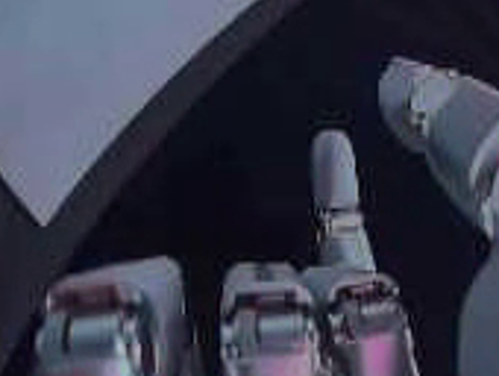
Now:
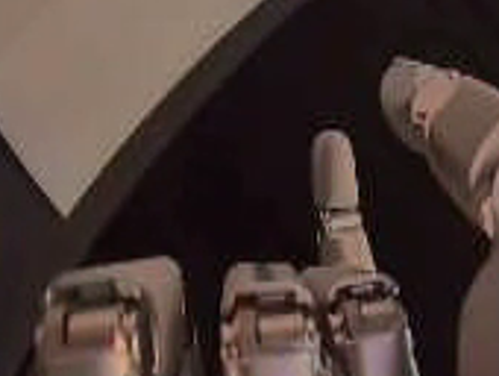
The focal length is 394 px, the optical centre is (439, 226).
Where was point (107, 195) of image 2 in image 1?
[88, 203]
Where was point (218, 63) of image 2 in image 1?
[203, 71]
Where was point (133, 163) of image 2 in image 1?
[115, 171]
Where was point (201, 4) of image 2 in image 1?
[182, 12]
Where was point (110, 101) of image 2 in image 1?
[88, 109]
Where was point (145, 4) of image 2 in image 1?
[123, 12]
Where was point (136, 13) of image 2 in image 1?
[114, 21]
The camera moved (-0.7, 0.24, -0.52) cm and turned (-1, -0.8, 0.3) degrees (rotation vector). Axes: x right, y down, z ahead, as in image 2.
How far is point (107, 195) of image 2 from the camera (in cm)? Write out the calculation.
Same point in image 1: (88, 203)
Lens distortion: too large to triangulate
Depth ~ 20.2 cm
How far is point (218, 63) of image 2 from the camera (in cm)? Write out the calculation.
Same point in image 1: (203, 71)
Lens distortion: too large to triangulate
Depth ~ 26.8 cm
